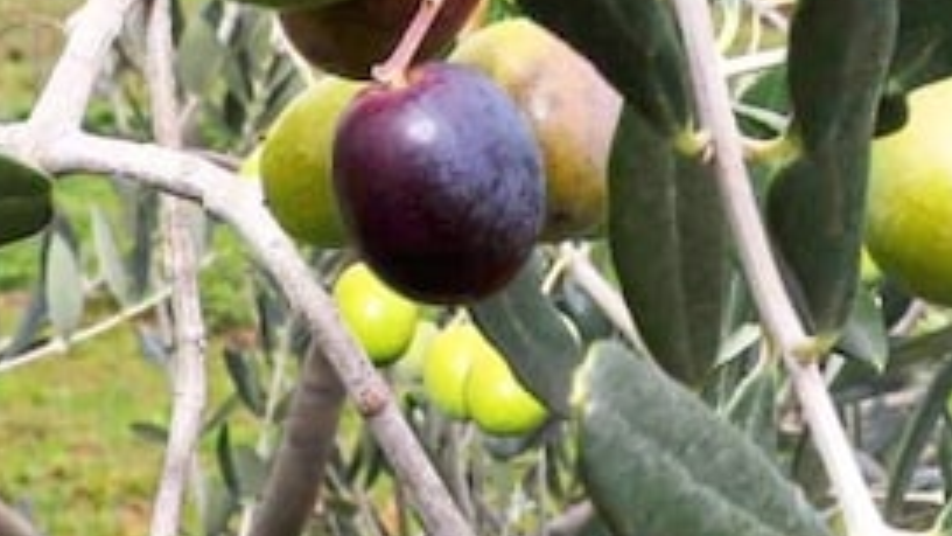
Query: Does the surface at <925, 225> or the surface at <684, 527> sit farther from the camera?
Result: the surface at <925, 225>
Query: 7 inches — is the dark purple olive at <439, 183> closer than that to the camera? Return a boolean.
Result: false
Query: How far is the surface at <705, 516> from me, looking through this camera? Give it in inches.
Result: 9.4 inches
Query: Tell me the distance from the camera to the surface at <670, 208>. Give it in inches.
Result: 10.7 inches
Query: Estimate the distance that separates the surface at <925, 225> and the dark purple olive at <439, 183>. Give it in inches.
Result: 2.3 inches
